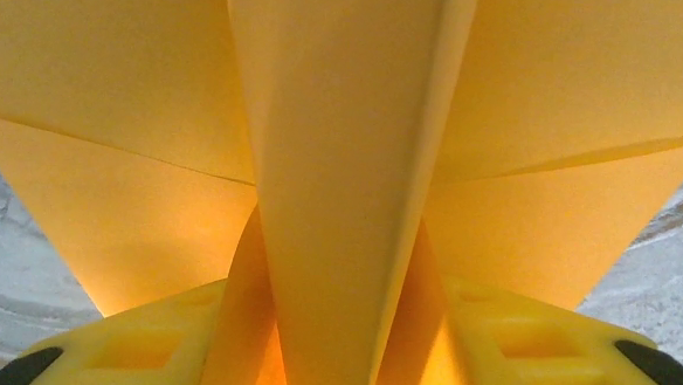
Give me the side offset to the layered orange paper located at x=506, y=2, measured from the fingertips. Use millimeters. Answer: right: 30
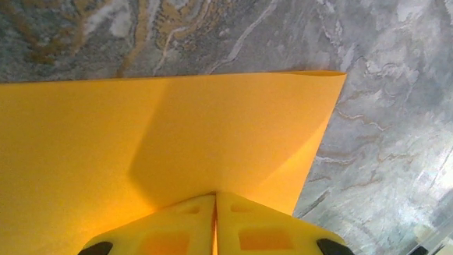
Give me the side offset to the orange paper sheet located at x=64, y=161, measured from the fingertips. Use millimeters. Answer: left: 29
